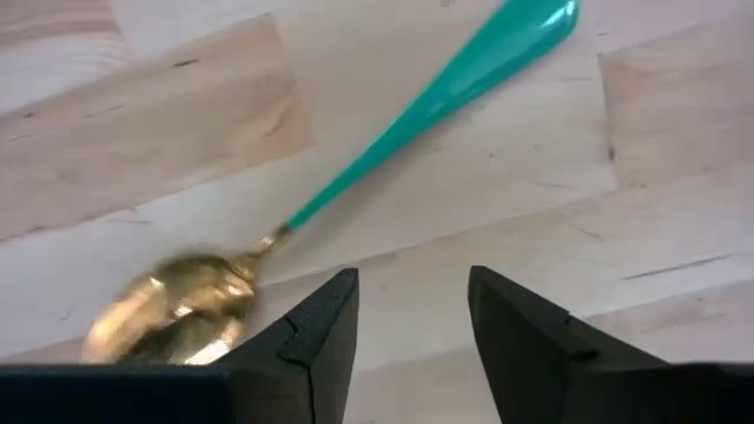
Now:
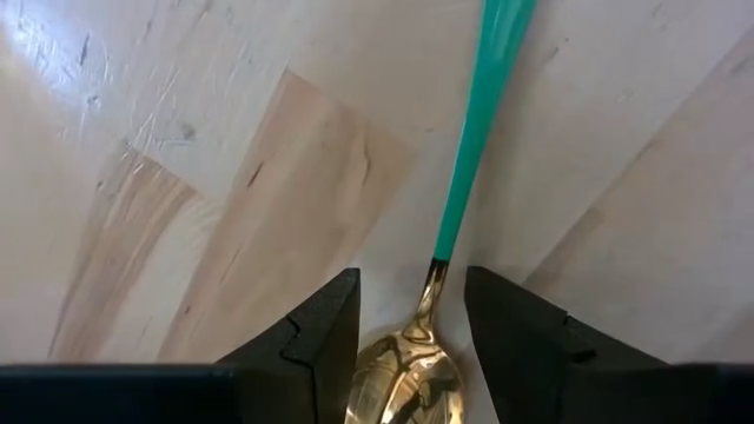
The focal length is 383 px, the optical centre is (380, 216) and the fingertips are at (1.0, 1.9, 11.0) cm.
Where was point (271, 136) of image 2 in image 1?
[220, 47]
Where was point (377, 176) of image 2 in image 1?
[278, 137]
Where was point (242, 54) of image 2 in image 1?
out of view
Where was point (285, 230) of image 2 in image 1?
[178, 120]
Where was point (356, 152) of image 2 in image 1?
[275, 110]
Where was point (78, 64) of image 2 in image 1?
out of view
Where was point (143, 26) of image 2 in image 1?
out of view
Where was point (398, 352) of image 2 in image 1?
[218, 271]
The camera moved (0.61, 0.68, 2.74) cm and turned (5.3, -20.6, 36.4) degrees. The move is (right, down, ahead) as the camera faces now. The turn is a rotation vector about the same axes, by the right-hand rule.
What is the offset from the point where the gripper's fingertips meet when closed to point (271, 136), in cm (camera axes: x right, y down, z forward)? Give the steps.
In image 1: (220, 47)
Lens distortion: small
Without the rotation = (220, 47) rotated by (-5.3, 20.6, -36.4) degrees = (312, 172)
Parallax in x = 312 - 271 = 41 px
Pixels from centre = 312 - 380 = -68 px
Depth = (focal length · move right - pixels from centre · move ahead) / parallax = (383 · 0.61 - (-68) · 2.74) / 41 = (233.63 - (-186.32)) / 41 = 419.95 / 41 = 10.2 cm
Right of the camera = (x - centre x) · depth / focal length = (271 - 380) · 10.2 / 383 = -2.9 cm
Down from the camera = (y - centre y) · depth / focal length = (136 - 216) · 10.2 / 383 = -2.1 cm
Offset = (right, down, depth) - fingertips = (-2.9, -2.1, 10.2) - (1.0, 1.9, 11.0) = (-3.9, -4.0, -0.8) cm
Between the fingers? no
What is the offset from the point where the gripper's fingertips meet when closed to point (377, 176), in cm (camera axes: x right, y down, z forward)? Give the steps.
In image 1: (278, 137)
Lens distortion: small
Without the rotation = (278, 137) rotated by (-5.3, 20.6, -36.4) degrees = (395, 204)
Parallax in y = 204 - 176 = 28 px
Pixels from centre = 204 - 216 = -12 px
Depth = (focal length · move down - pixels from centre · move ahead) / parallax = (383 · 0.68 - (-12) · 2.74) / 28 = (260.44 - (-32.88)) / 28 = 293.32 / 28 = 10.5 cm
Right of the camera = (x - centre x) · depth / focal length = (377 - 380) · 10.5 / 383 = -0.1 cm
Down from the camera = (y - centre y) · depth / focal length = (176 - 216) · 10.5 / 383 = -1.1 cm
Offset = (right, down, depth) - fingertips = (-0.1, -1.1, 10.5) - (1.0, 1.9, 11.0) = (-1.1, -3.0, -0.5) cm
Between the fingers? no
